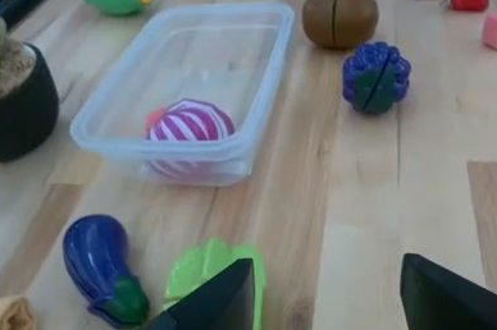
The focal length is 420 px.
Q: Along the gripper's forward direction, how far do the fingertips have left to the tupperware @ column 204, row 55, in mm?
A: 328 mm
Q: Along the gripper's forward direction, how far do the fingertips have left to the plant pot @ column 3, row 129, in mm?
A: 204 mm
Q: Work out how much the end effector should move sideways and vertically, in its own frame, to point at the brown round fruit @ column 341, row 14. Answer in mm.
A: right by 34 mm and up by 86 mm
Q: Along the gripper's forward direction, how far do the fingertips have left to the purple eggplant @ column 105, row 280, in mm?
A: 94 mm
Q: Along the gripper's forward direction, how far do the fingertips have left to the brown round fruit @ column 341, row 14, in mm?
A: 281 mm
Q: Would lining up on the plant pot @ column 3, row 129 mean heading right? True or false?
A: false
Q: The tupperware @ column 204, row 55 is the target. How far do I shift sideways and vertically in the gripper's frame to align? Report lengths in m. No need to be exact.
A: left by 0.09 m and up by 0.05 m
